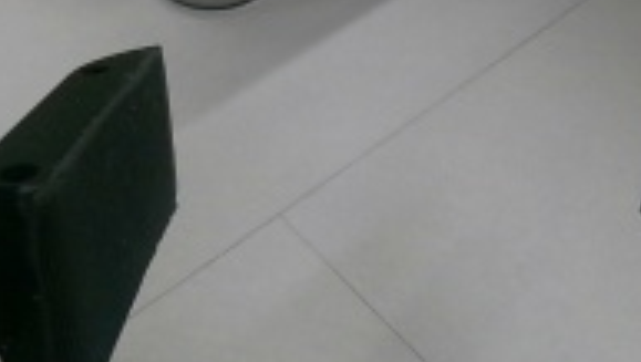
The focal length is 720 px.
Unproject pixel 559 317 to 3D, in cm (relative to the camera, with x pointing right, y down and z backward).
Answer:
(6.1, 3.5, -18.0)

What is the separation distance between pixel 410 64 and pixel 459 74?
16 millimetres

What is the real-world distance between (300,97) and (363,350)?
0.08 meters

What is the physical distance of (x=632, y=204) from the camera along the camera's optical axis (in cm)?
20.2

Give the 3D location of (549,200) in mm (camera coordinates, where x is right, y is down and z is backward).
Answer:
(65, 6, -201)

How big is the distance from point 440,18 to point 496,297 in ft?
0.34

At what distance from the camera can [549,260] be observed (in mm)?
190

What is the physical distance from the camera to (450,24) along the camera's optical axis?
0.24 meters

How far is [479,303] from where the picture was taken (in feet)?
0.60

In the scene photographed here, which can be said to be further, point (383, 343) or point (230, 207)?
point (230, 207)

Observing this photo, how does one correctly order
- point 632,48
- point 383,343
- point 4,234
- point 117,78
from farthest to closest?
point 632,48 > point 383,343 > point 117,78 > point 4,234

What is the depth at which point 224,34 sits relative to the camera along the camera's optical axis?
9.14 inches

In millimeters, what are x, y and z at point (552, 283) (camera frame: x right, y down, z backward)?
(61, 27, -186)

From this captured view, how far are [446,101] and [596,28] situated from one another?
6.8 centimetres

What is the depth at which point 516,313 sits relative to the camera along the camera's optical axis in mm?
181

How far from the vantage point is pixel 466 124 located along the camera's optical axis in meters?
0.21

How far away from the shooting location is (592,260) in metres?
0.19

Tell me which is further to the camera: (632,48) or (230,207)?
(632,48)

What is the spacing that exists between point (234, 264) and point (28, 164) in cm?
10.7

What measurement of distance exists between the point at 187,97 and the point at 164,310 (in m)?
0.07

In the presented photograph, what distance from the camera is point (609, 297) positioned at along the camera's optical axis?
18.4 cm

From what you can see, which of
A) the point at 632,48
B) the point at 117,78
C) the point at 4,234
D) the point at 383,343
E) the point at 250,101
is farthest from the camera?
the point at 632,48

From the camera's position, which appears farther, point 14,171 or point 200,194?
point 200,194
